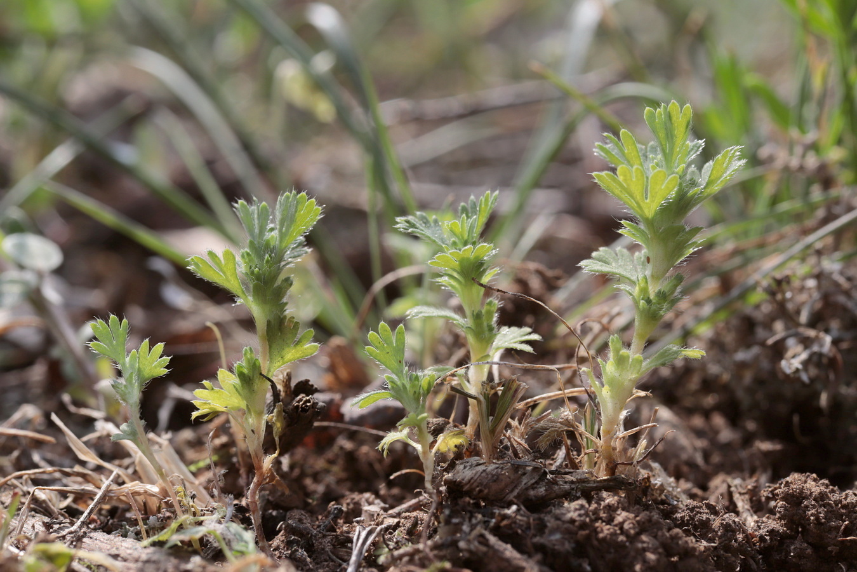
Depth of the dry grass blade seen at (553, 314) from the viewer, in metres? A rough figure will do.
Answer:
Approximately 0.13 metres.
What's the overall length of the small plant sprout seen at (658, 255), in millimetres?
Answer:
Approximately 49 millimetres.
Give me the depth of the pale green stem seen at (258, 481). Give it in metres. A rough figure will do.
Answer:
Approximately 0.12 metres.
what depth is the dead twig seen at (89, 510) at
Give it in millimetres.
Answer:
Approximately 123 millimetres.
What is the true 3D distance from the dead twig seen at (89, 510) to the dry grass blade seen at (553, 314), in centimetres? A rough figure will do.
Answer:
Approximately 7 centimetres.
